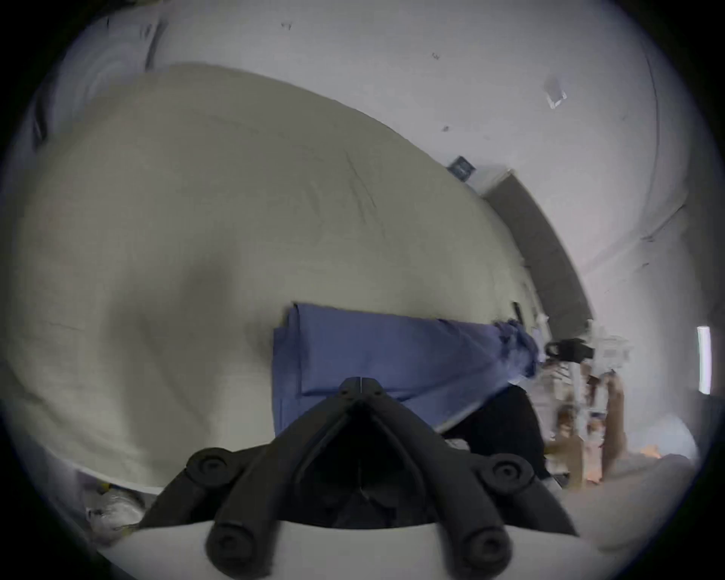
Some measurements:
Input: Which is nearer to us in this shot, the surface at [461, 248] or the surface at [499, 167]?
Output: Going with the surface at [461, 248].
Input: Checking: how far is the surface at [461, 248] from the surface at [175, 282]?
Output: It comes to 60.8 centimeters.
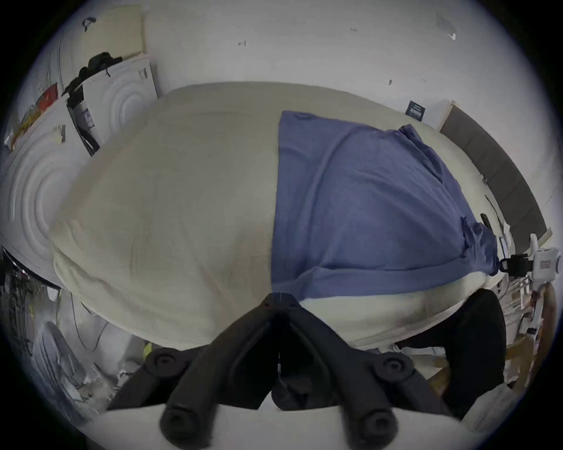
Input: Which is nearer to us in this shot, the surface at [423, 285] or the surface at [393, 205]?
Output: Going with the surface at [423, 285].
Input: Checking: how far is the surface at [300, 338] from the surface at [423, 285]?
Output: It comes to 25.2 centimeters.
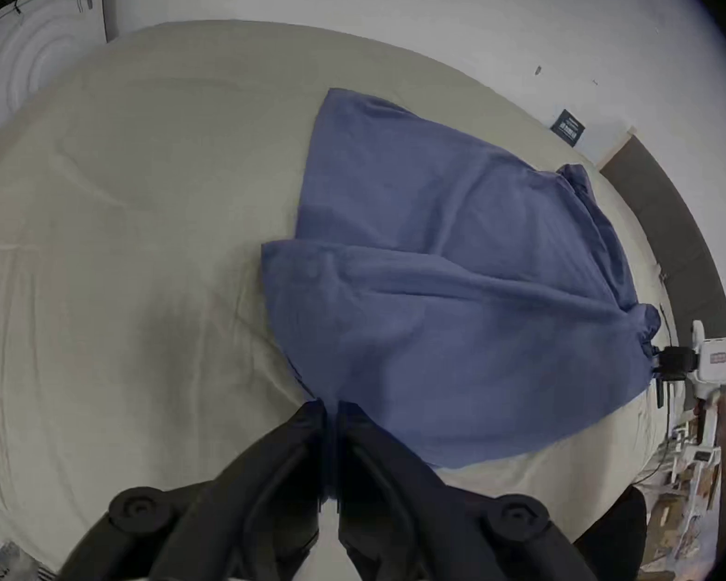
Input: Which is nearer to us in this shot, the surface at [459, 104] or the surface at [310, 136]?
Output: Going with the surface at [310, 136].
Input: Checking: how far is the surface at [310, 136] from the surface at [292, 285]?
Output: It comes to 15.3 centimeters.
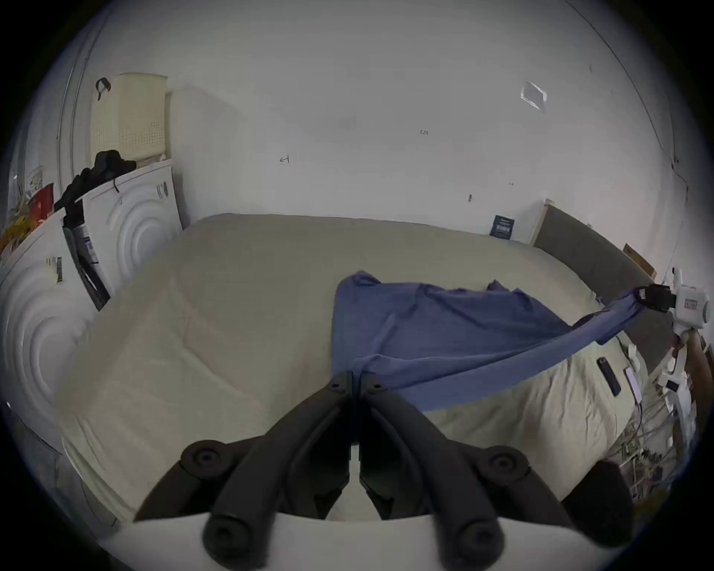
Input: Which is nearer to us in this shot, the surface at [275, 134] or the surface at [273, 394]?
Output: Going with the surface at [273, 394].
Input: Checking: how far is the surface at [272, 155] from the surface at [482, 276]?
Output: It comes to 102.9 centimeters.
